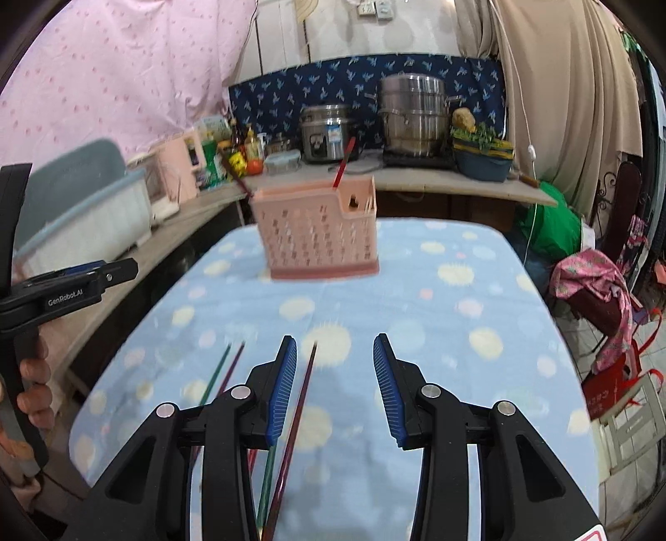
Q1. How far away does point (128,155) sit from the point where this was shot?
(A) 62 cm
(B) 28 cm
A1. (A) 62 cm

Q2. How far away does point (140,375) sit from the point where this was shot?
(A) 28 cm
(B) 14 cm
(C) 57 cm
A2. (A) 28 cm

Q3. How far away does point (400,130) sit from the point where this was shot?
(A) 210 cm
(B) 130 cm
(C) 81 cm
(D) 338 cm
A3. (C) 81 cm

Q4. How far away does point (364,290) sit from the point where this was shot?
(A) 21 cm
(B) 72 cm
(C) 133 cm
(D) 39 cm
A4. (D) 39 cm

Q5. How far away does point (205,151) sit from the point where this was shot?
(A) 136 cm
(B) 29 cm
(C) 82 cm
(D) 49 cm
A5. (C) 82 cm

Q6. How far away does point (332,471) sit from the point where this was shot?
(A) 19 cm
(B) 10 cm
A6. (A) 19 cm

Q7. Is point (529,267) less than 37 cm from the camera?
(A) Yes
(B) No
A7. (B) No

